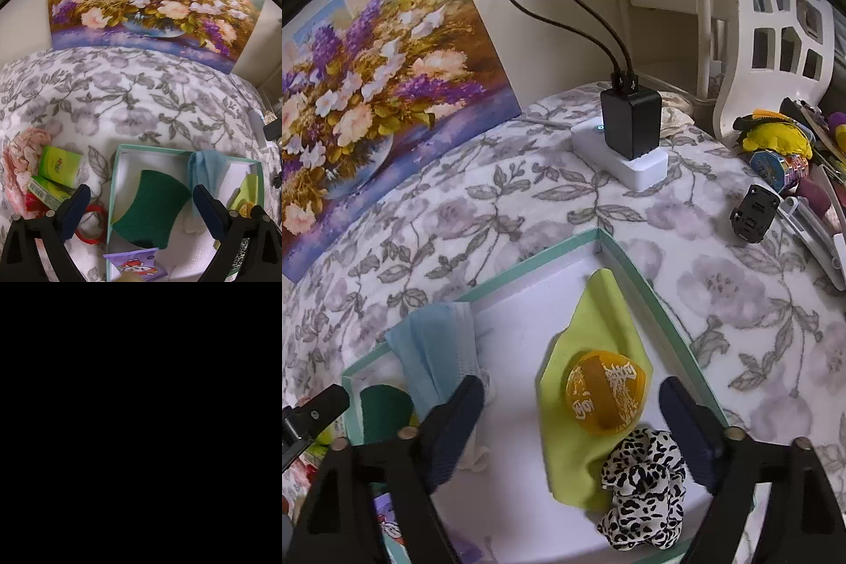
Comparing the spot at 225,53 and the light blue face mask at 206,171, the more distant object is the spot at 225,53.
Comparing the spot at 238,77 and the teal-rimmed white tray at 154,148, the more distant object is the spot at 238,77.
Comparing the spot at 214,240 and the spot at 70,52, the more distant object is the spot at 70,52.
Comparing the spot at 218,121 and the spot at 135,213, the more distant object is the spot at 218,121.
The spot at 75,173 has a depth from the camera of 6.1 in.
